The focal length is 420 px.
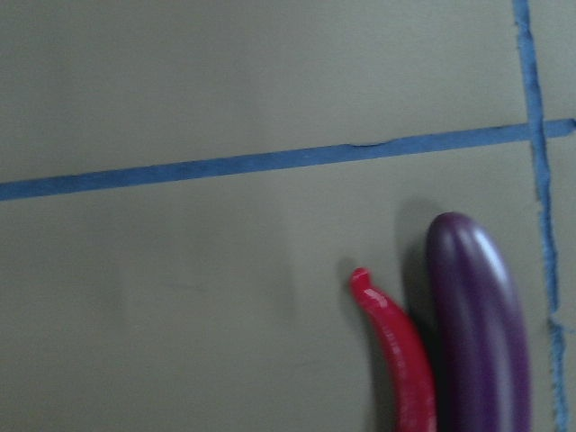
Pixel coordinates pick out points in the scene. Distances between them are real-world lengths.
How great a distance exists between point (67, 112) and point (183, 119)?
0.064 meters

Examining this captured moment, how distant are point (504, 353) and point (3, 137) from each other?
290mm

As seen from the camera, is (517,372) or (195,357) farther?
(195,357)

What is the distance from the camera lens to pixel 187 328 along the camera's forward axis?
234 mm

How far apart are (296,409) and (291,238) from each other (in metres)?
0.096

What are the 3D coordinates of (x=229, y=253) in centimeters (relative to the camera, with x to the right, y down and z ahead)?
(-3.4, 2.0, 23.6)

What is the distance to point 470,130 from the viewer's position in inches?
9.62

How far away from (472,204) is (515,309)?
6.3 cm

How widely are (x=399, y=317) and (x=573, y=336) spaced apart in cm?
11.1

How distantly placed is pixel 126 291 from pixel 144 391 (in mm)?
57

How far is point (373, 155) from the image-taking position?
9.52 inches

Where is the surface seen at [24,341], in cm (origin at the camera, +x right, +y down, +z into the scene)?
(-14.5, 6.8, 22.9)

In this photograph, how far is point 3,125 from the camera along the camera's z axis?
0.232 m

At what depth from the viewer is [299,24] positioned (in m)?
0.242

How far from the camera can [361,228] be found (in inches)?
9.46

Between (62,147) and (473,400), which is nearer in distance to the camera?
(473,400)

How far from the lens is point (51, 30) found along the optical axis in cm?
23.5

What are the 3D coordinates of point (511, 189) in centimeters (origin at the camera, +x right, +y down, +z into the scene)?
(13.1, -1.7, 24.5)

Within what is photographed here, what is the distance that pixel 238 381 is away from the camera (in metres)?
0.234

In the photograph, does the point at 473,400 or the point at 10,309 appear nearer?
the point at 473,400

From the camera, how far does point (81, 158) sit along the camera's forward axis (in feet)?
0.768
